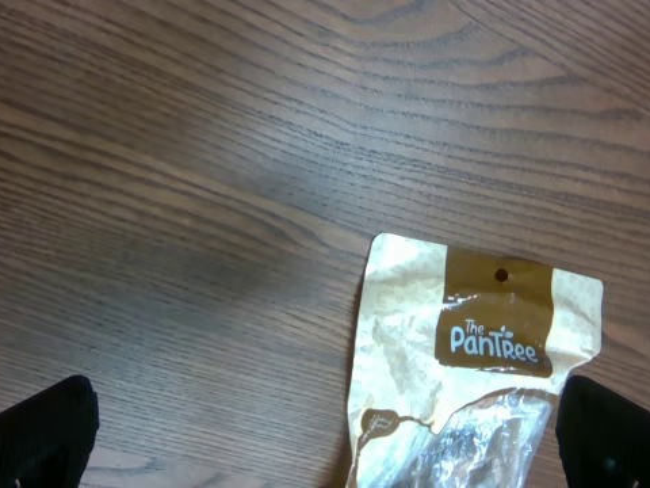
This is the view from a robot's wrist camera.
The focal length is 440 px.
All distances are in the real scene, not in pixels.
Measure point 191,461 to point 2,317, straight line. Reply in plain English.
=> Just about 12.8cm.
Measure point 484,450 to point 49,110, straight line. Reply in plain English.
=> Just about 31.4cm.
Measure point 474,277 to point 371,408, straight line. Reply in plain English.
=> Just about 9.8cm.
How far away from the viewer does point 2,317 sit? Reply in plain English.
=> About 21.6cm from the camera.
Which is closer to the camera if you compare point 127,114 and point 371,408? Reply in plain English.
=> Point 127,114 is closer.
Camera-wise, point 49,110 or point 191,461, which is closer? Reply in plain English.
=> Looks like point 49,110.
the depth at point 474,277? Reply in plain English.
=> About 25.7cm.
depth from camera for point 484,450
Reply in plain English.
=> The camera is 28.4cm from point 484,450.
